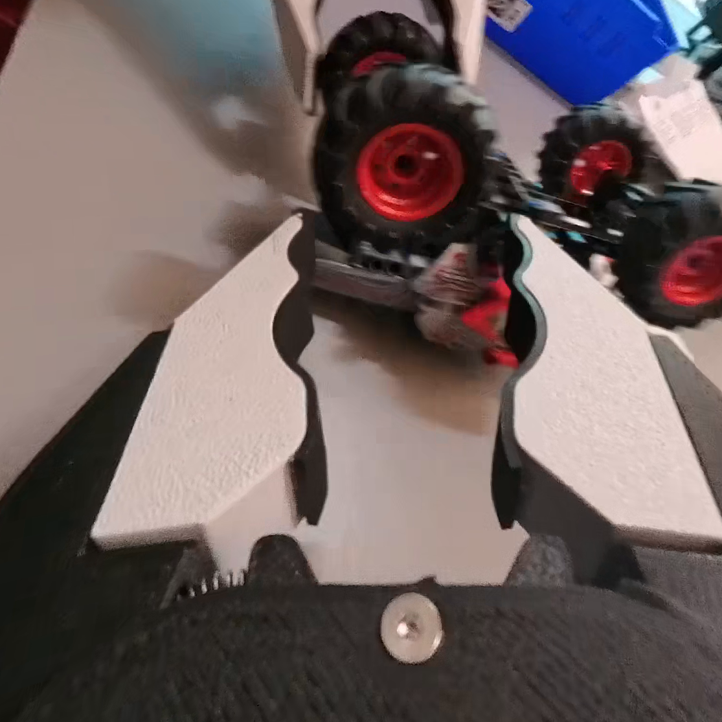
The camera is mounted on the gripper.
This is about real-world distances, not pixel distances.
**Calculate the distance from the spot at [219, 394] to the spot at [228, 337].**
1.3cm

**What's the length of the vector from the spot at [642, 467] to the spot at [403, 26]?**
18.5cm

**Camera distance of the spot at [219, 394]?**
8.4cm

